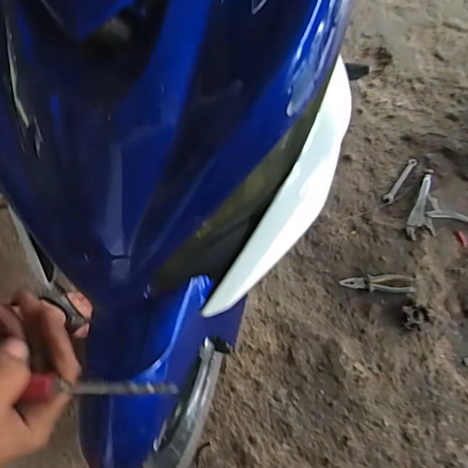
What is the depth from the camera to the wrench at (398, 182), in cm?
117.0
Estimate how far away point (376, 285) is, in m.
1.04
